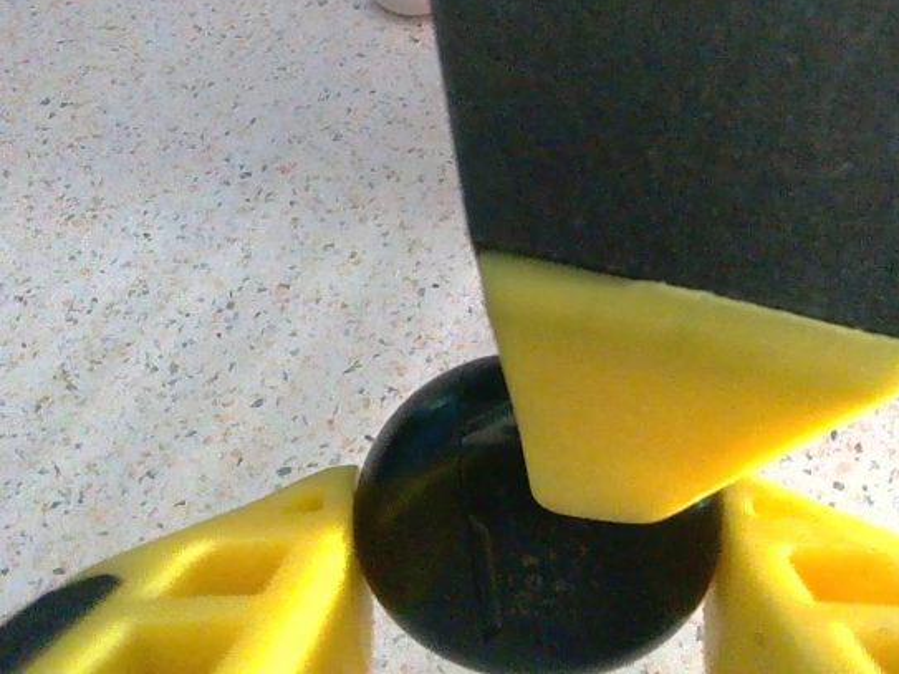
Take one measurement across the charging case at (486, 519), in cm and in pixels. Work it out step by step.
Real size ≈ 4.5 cm
Edges: (373, 446), (668, 636)
Apparent size = √((668 - 373)² + (636 - 446)²) = 351 px
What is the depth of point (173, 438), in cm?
21.9
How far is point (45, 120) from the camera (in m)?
0.28
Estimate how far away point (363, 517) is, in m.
0.08
